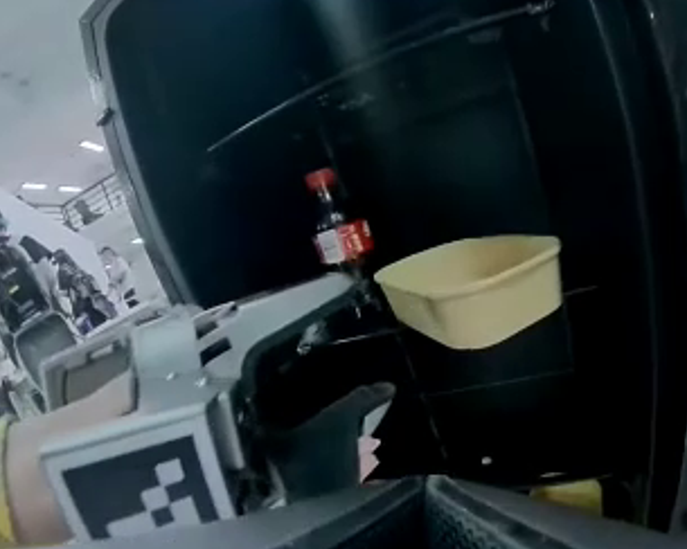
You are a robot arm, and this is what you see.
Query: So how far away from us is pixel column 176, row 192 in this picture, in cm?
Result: Around 26.5 cm
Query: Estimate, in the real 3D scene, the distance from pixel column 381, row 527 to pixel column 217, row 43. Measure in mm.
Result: Around 332 mm
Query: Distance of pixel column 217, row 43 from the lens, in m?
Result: Around 0.258 m
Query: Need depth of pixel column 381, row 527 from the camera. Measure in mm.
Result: Around 73 mm
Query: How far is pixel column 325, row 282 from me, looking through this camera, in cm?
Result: Around 19.3 cm
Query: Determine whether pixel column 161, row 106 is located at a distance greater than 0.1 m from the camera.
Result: Yep
